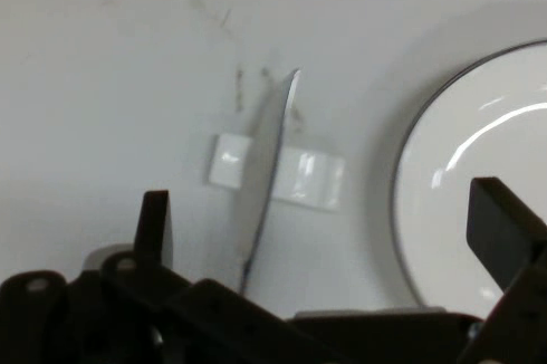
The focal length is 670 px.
approx. length of the knife at (252, 203) (centimeters) ... 11
required jaw opening for the knife at (252, 203) (centimeters) ... 2
